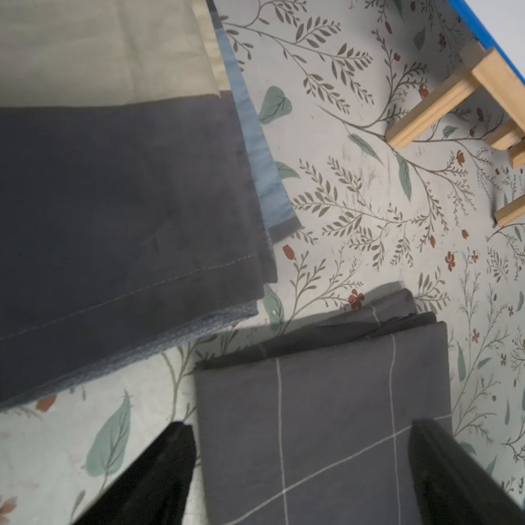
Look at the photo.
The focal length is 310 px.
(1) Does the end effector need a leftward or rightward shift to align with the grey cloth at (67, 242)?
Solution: left
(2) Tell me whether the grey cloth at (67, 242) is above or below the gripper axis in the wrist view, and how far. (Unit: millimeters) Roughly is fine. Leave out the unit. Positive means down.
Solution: -42
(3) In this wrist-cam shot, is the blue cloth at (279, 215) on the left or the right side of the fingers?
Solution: left
